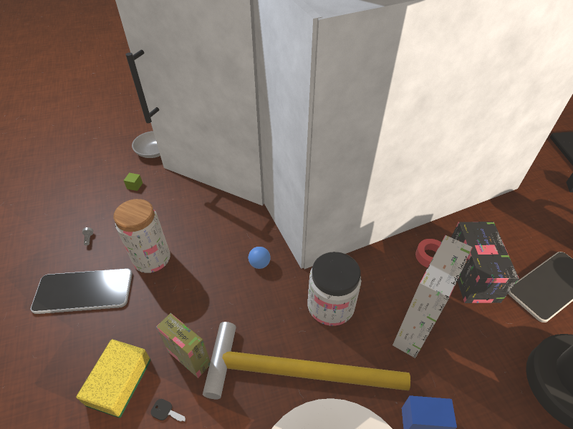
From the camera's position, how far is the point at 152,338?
2.225 feet

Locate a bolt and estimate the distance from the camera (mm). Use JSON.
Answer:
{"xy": [87, 234], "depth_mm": 803}

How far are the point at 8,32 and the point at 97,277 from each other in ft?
3.668

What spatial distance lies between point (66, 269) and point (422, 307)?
0.617 metres

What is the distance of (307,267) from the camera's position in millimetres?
767

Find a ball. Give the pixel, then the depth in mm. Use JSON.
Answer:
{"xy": [259, 257], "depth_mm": 740}

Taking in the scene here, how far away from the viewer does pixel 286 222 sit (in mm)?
765

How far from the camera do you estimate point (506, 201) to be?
881mm

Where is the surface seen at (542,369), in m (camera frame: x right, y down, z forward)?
(0.371, 0.224, 0.611)

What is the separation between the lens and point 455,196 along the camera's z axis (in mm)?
816

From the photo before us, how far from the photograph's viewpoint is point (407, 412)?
0.572 metres

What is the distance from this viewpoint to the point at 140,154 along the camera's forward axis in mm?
942

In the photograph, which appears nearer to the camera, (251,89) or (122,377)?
(122,377)

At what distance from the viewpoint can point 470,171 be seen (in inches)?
30.39

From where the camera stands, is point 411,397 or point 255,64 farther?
point 255,64

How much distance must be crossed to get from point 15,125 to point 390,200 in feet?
3.073

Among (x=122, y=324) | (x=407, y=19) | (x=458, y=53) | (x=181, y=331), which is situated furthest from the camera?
(x=122, y=324)

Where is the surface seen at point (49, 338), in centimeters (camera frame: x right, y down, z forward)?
(-38.0, 20.0, 67.8)

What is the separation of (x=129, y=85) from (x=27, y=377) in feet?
2.663
